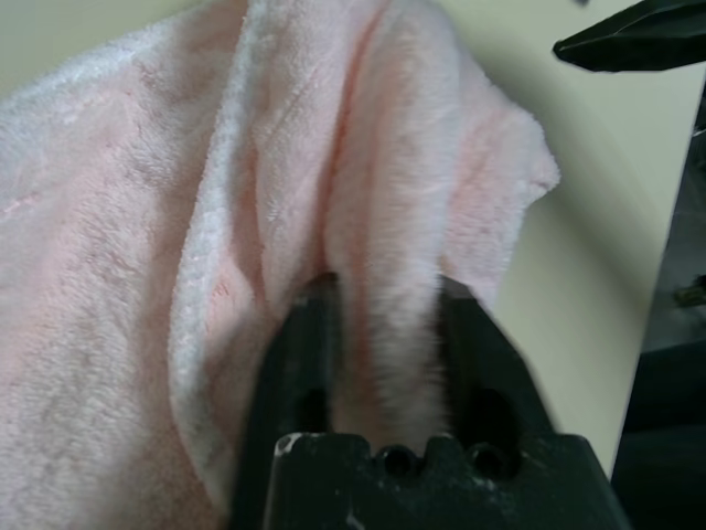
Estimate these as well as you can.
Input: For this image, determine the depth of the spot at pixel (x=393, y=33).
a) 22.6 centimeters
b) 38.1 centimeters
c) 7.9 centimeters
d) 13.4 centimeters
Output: d) 13.4 centimeters
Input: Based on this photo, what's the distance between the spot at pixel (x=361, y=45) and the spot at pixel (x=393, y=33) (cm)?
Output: 1.1 centimeters
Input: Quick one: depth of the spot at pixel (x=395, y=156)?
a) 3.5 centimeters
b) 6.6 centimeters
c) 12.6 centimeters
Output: c) 12.6 centimeters
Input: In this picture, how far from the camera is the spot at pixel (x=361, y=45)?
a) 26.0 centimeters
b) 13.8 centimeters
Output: b) 13.8 centimeters
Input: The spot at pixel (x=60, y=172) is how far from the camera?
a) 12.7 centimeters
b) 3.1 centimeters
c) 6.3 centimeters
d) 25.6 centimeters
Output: a) 12.7 centimeters
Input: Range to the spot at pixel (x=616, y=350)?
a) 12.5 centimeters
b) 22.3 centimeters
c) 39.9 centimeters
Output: b) 22.3 centimeters
